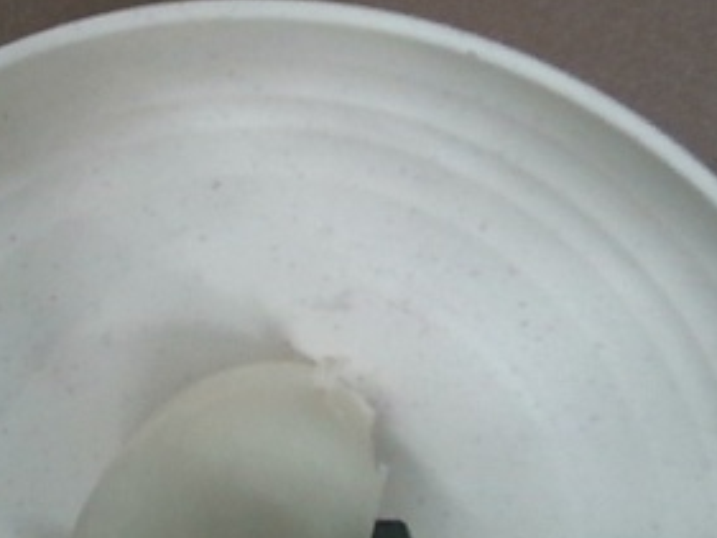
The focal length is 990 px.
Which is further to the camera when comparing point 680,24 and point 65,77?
point 680,24

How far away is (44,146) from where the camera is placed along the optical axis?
0.154 metres

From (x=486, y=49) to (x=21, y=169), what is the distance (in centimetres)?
7.5

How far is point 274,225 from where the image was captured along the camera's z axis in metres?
0.164

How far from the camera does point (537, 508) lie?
0.575ft

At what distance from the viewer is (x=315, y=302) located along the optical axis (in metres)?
0.167

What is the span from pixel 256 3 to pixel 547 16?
5.5cm

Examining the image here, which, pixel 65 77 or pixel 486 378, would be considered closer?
pixel 65 77

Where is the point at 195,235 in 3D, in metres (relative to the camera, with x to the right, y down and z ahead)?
(-0.028, -0.006, 0.164)

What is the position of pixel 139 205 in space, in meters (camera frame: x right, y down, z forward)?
(-0.037, -0.011, 0.161)

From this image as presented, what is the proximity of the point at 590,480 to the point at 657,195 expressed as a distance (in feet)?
0.171

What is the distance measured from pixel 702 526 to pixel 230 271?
8.8cm

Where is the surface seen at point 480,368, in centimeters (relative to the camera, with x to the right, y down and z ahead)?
(2.0, 1.6, 17.0)

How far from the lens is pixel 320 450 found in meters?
0.156

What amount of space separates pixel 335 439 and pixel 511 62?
0.064m

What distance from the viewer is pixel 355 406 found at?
0.166 metres

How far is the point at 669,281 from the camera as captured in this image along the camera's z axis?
0.532 ft

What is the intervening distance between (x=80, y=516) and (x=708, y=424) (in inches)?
4.07

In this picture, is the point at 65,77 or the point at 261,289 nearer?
the point at 65,77

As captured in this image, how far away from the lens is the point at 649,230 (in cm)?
15.8

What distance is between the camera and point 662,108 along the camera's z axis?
0.556ft
